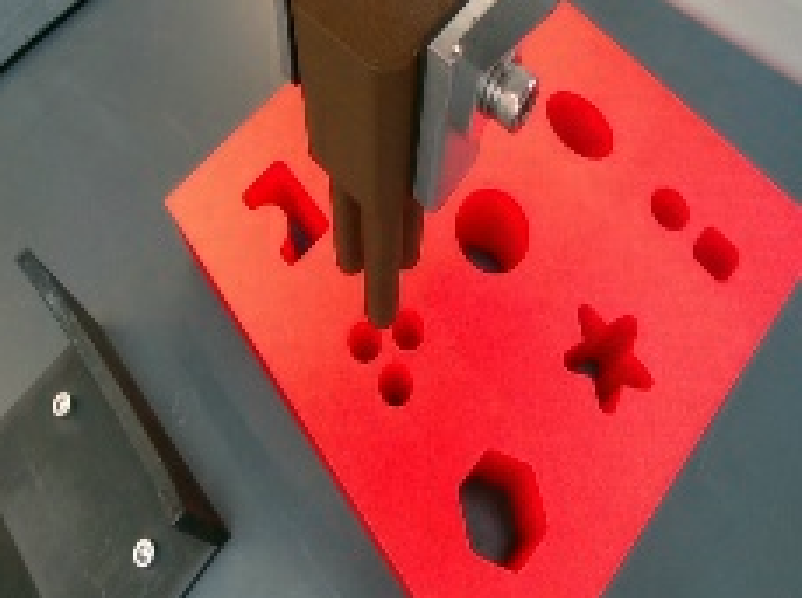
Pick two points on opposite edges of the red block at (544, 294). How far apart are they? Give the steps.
Physical size: about 23.3 cm
Opposite edges: (315, 444), (746, 163)
Size in pixels = sqrt((746 - 315)^2 + (444 - 163)^2) = 515 px
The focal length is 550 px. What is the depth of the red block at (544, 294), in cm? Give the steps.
Distance = focal length * physical size / size in pixels = 550 * 23.3 / 515 = 24.9 cm
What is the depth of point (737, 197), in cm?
26.1
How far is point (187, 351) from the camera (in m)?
0.297
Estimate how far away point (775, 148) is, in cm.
32.7
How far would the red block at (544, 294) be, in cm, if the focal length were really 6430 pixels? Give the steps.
Distance = focal length * physical size / size in pixels = 6430 * 23.3 / 515 = 290.9 cm
